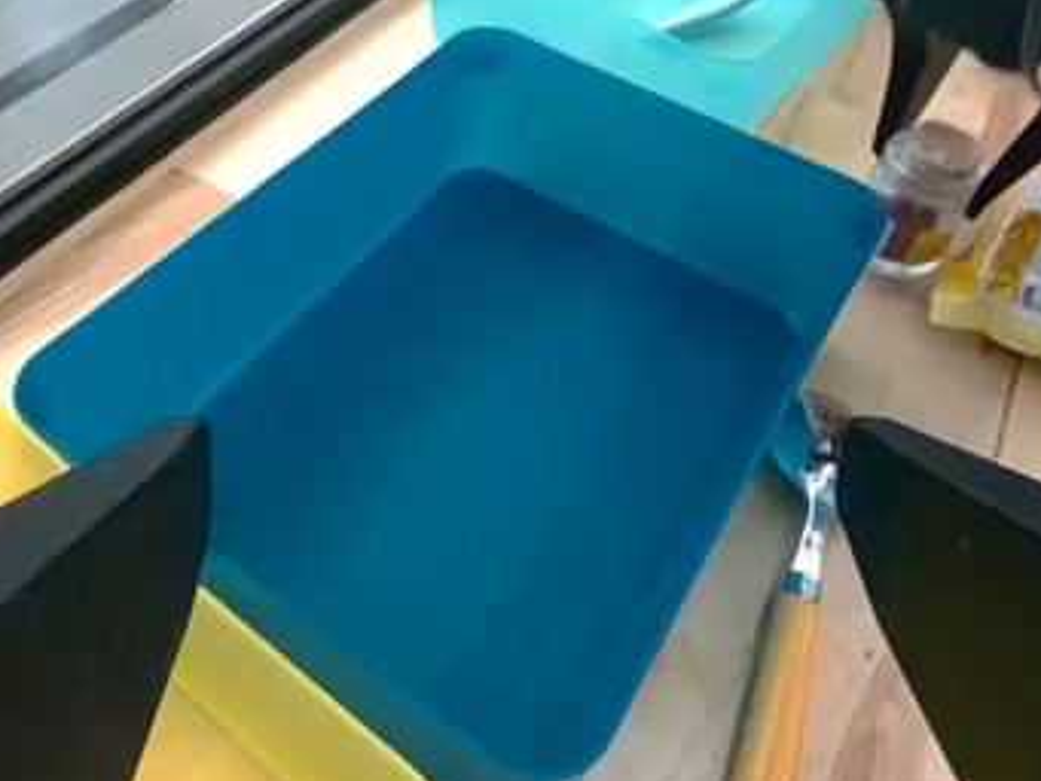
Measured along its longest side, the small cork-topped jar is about 2.5 inches.
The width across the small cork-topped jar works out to 1.5 inches.
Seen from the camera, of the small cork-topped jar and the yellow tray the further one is the small cork-topped jar.
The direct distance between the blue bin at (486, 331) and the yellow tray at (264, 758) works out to 7.0 inches.
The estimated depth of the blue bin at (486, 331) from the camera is 15.4 inches.
